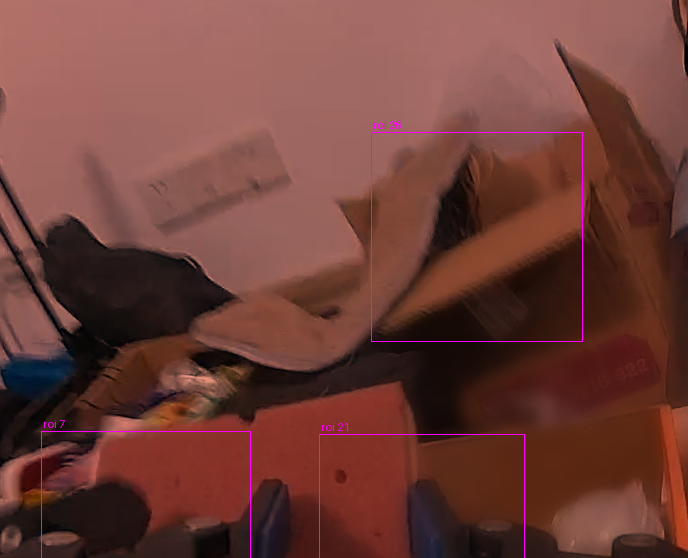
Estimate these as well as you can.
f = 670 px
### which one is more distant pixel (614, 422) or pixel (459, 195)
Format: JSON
{"value": "pixel (459, 195)"}

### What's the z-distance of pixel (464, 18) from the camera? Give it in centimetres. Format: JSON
{"value_cm": 79.3}

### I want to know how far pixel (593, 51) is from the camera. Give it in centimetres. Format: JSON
{"value_cm": 75.6}

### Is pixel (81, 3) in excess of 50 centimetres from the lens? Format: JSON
{"value": true}

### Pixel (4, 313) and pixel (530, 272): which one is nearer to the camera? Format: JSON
{"value": "pixel (530, 272)"}

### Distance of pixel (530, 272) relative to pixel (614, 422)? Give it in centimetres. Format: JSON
{"value_cm": 20.0}

